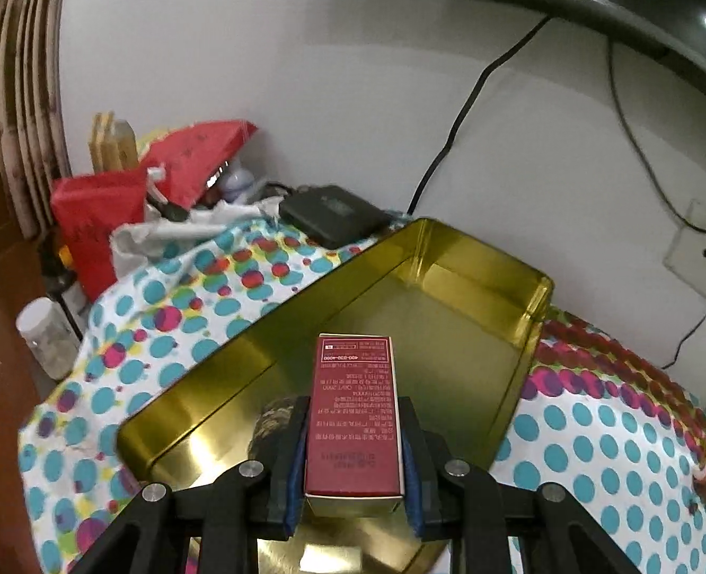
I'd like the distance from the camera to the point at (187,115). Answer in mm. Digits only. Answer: 557
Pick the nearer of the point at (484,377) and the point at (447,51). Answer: point at (484,377)
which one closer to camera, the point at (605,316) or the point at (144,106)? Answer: point at (605,316)
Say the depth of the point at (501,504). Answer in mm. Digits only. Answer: 56
